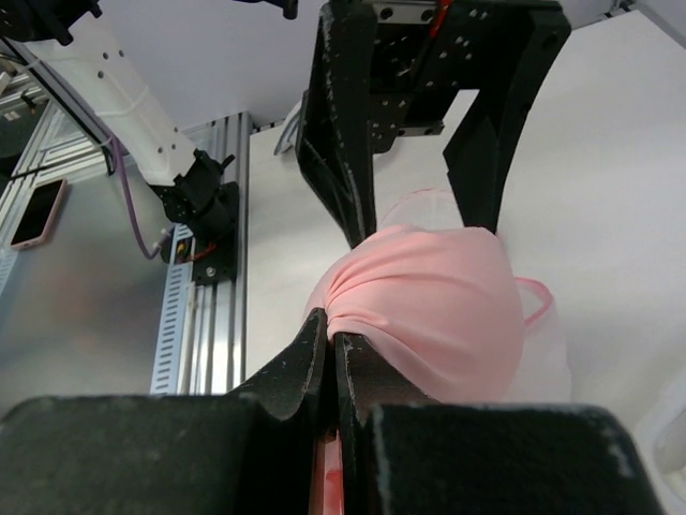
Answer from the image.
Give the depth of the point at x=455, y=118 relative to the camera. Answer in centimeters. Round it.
67

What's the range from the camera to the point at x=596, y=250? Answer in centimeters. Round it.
48

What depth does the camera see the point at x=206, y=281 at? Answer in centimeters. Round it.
61

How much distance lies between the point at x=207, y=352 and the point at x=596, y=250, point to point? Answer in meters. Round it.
0.50

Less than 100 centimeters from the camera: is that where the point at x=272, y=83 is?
Yep

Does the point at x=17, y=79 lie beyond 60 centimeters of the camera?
Yep

